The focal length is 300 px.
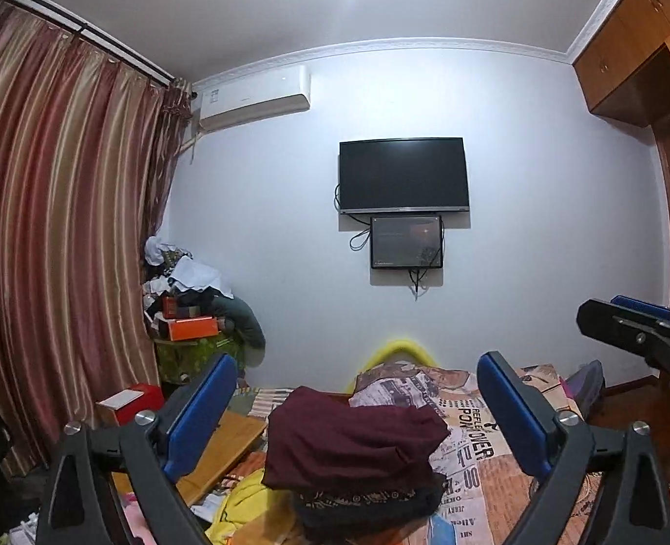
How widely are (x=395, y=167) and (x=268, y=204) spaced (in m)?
0.82

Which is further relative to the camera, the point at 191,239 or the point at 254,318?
the point at 191,239

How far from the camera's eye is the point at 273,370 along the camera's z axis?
1.87 metres

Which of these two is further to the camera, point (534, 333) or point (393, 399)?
point (534, 333)

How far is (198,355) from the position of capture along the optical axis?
146.8 cm

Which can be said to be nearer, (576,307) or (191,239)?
(576,307)

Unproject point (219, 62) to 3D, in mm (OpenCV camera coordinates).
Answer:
(-902, -1569, 1723)

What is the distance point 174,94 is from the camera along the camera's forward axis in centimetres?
175.2

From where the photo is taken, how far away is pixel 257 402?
1.14 m

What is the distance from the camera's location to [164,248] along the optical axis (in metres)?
1.85

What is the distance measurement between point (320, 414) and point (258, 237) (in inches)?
60.13

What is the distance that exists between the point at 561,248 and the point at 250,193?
2.01 metres

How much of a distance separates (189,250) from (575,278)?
2.61 metres

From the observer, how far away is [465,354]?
1.60 m

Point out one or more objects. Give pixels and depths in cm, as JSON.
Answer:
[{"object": "yellow cloth", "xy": [239, 508], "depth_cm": 43.1}, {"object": "bed", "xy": [477, 474], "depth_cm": 46.5}, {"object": "maroon garment", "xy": [355, 437], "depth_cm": 40.5}]

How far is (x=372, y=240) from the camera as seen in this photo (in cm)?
163.0

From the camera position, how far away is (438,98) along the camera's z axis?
1.58 meters

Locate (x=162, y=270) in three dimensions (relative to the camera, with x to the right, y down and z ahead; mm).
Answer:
(-1177, -11, 1806)
